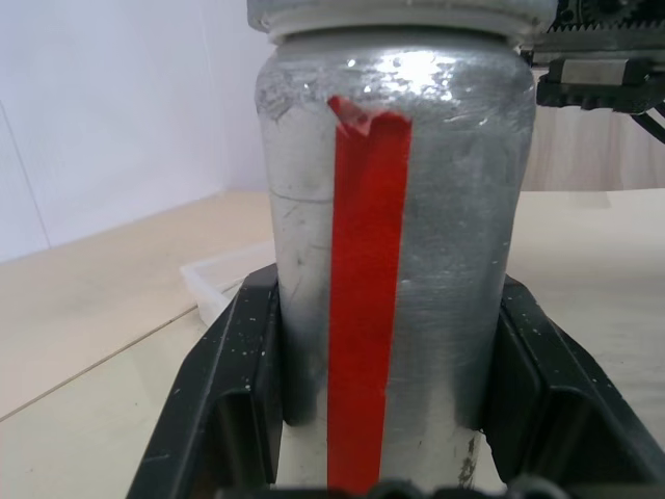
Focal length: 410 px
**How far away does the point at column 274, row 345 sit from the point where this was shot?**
2.8in

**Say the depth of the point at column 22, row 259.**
21.5in

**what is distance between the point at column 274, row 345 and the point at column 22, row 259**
24.8in

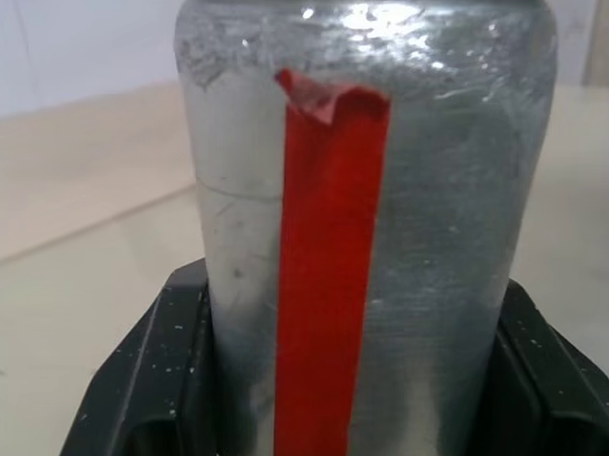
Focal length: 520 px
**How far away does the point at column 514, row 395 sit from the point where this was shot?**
2.5in

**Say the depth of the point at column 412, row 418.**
2.6in

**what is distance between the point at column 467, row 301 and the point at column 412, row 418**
0.7in

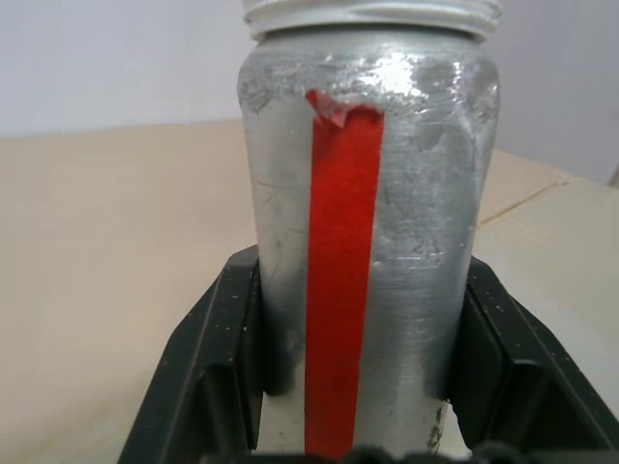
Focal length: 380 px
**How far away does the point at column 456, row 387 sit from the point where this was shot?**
2.9in

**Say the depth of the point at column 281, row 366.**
2.8in

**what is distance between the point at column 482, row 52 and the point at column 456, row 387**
2.4in

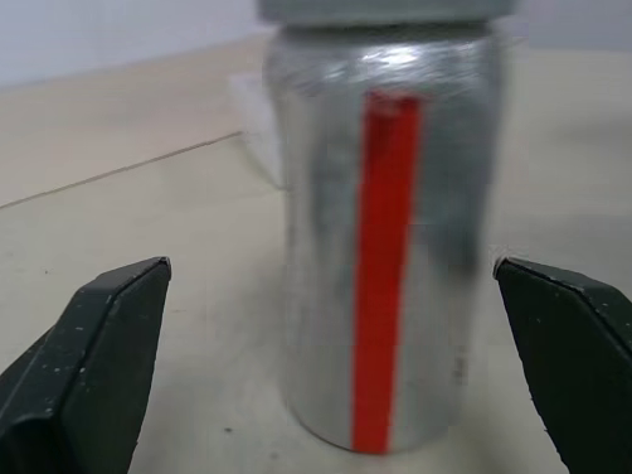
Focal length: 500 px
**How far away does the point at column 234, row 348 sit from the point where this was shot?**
6.3in

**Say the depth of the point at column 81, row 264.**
8.2in

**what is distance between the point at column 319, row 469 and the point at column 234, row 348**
2.0in

